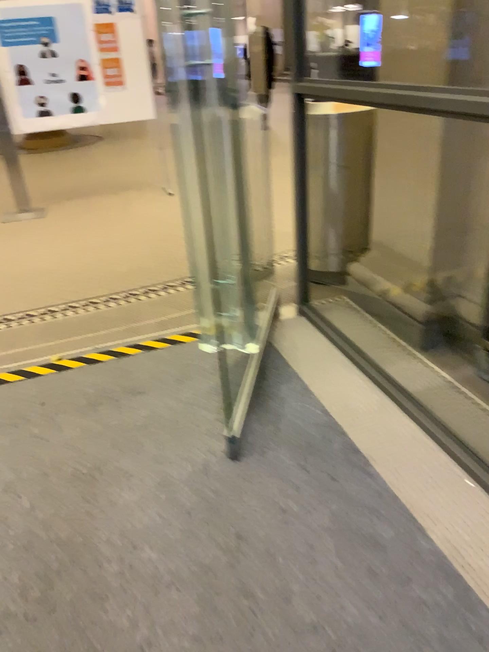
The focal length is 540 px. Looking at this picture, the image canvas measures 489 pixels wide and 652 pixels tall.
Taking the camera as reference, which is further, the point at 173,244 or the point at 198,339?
the point at 173,244

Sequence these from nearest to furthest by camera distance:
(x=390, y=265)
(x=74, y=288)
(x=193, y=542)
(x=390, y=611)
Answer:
(x=390, y=611) < (x=193, y=542) < (x=390, y=265) < (x=74, y=288)

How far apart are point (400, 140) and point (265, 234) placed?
3.09 ft

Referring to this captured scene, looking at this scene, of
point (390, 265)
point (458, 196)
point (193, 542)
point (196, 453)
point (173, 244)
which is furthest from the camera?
point (173, 244)

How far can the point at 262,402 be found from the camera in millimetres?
2234

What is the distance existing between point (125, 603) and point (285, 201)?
220cm

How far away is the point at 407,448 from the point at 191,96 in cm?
137

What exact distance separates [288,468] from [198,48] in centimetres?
135

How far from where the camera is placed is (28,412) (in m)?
2.31

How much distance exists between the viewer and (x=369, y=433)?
6.61 ft

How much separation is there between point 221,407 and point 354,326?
926 millimetres

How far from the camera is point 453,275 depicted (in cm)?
248

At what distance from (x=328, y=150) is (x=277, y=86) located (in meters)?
0.50

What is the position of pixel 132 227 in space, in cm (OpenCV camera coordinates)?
(-97, -80, 471)

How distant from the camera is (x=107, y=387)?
2445 millimetres

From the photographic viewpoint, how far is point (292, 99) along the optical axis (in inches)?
99.1

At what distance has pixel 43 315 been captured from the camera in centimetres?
318

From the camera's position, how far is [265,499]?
176 centimetres

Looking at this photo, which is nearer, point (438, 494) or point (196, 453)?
point (438, 494)

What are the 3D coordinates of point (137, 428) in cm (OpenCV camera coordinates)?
(-42, 44, 216)

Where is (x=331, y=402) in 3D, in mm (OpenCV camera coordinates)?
(359, 342, 2207)

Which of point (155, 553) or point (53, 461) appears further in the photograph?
point (53, 461)

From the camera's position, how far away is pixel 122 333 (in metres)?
2.91
